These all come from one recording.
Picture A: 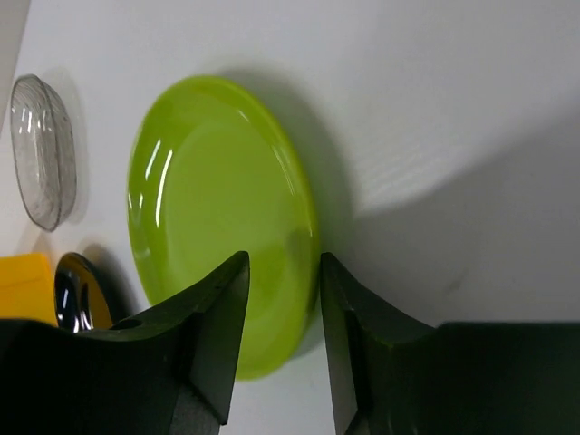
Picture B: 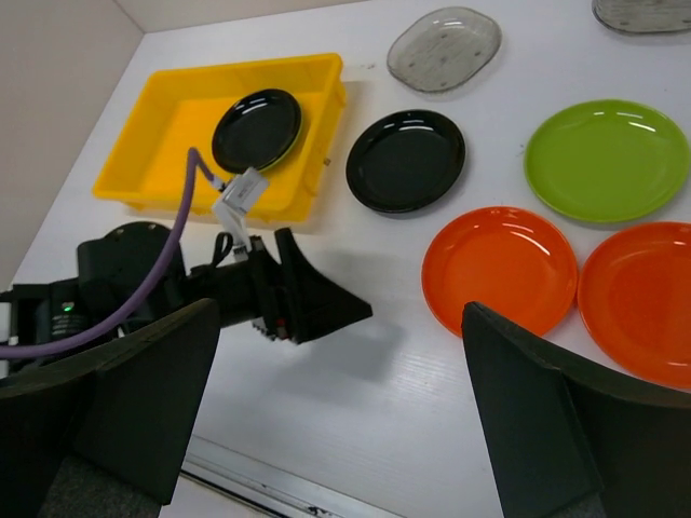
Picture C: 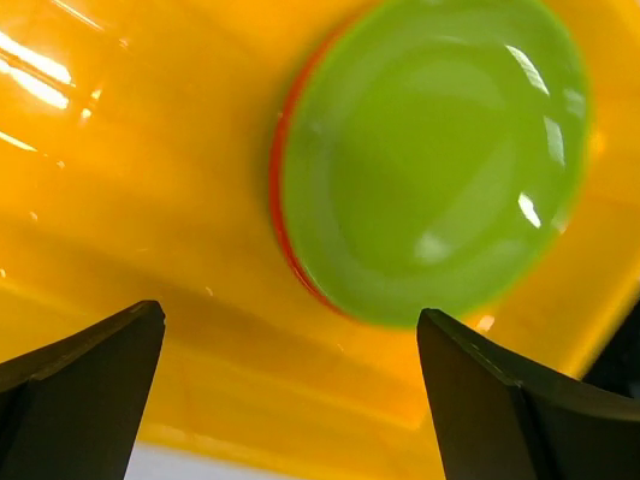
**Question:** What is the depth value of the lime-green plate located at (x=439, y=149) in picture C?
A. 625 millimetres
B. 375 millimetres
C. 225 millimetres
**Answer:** C

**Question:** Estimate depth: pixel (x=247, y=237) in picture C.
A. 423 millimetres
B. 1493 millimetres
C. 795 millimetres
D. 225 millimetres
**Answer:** D

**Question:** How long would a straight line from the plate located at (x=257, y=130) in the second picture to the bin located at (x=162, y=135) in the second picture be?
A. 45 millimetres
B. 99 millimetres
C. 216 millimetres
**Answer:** C

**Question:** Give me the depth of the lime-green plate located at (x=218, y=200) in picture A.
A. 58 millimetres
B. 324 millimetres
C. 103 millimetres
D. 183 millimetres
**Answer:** D

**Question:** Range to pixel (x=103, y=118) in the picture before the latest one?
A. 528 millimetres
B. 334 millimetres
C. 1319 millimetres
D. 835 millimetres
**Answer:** D

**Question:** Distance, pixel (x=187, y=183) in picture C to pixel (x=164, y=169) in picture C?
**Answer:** 11 millimetres

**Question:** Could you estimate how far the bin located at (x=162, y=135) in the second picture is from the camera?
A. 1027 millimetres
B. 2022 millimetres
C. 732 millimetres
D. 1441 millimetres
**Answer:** C

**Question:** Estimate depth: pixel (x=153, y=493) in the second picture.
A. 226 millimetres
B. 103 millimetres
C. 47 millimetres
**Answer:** B

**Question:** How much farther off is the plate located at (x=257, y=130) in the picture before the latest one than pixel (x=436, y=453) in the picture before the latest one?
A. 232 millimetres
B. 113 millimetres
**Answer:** A

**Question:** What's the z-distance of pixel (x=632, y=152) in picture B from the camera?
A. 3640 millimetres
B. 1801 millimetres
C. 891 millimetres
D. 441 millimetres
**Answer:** D

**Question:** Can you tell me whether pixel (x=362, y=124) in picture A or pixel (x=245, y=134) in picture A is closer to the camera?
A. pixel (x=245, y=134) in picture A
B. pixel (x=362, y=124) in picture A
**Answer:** B

